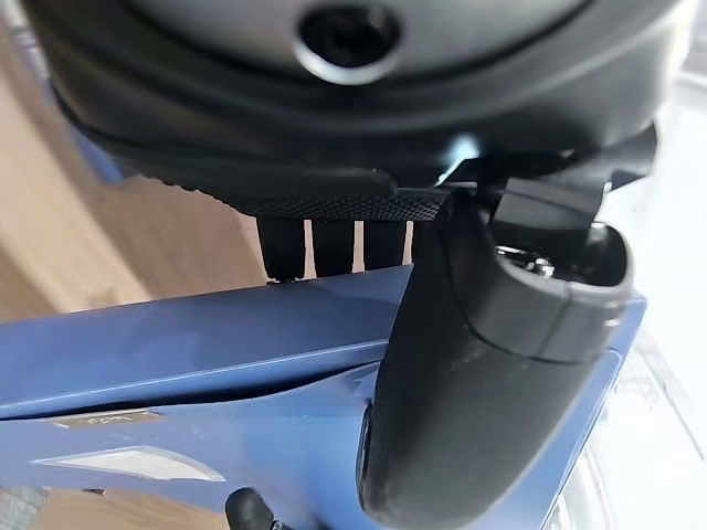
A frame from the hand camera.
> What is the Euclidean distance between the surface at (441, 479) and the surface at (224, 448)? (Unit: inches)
They're about 3.4 in apart.
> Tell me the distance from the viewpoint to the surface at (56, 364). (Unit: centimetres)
I'd estimate 10.5 cm.
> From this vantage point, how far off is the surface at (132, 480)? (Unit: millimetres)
131 mm or so.
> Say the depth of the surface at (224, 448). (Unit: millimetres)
I'd estimate 124 mm.
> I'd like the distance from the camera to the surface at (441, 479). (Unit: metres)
Somewhere near 0.074 m.
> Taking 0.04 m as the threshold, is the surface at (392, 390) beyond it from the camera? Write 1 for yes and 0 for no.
1
